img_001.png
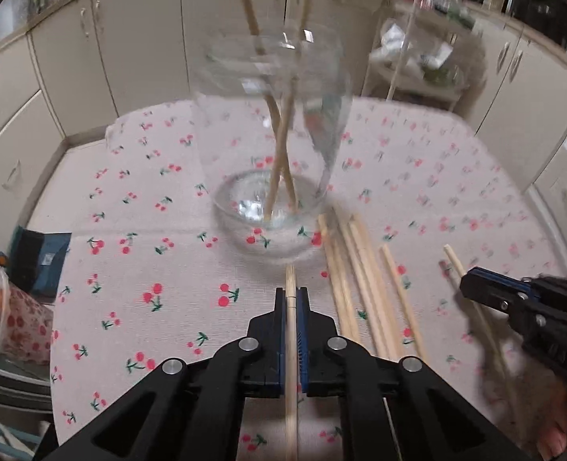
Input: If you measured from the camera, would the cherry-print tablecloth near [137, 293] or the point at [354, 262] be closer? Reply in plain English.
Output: The cherry-print tablecloth near [137, 293], it seems.
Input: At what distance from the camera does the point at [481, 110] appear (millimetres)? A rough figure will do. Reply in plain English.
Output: Depth: 661 millimetres.
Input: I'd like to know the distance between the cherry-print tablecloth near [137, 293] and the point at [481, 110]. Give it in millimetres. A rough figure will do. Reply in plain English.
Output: About 1161 millimetres, straight-line.
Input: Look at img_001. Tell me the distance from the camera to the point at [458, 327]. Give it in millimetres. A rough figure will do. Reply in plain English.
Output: 132 millimetres or so.
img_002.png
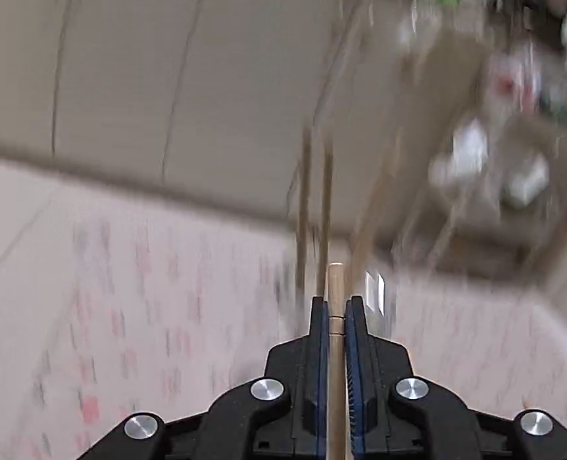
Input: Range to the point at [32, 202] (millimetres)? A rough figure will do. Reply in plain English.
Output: Somewhere near 1000 millimetres.
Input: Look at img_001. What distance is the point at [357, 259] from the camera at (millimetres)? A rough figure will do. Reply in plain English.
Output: The point at [357, 259] sits about 159 millimetres away.
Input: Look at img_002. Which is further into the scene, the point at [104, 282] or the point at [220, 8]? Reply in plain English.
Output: The point at [220, 8] lies farther out.
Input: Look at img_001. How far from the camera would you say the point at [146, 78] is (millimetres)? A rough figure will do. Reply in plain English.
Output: About 763 millimetres.
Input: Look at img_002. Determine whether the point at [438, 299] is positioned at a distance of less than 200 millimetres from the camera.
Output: No
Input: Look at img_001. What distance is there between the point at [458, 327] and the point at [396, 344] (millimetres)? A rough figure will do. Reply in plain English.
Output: Around 55 millimetres.
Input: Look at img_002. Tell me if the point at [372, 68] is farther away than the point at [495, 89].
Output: Yes
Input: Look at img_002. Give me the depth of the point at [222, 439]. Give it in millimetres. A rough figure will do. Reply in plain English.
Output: Close to 68 millimetres.
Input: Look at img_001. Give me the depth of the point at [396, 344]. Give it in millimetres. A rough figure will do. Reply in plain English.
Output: About 127 millimetres.
